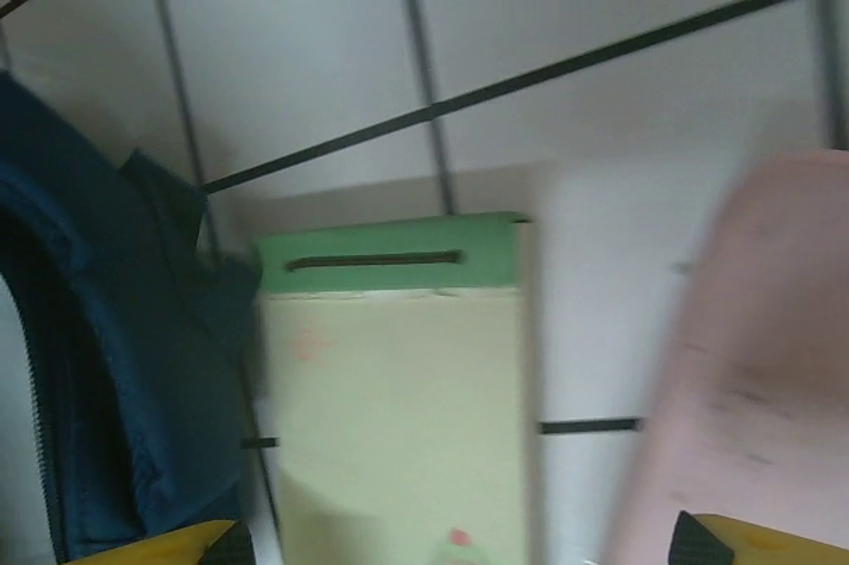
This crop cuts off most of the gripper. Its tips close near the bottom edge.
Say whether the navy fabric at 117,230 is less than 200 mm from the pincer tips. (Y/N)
Y.

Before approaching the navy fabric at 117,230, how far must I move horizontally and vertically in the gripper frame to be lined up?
Left: 90 mm, then up: 34 mm.

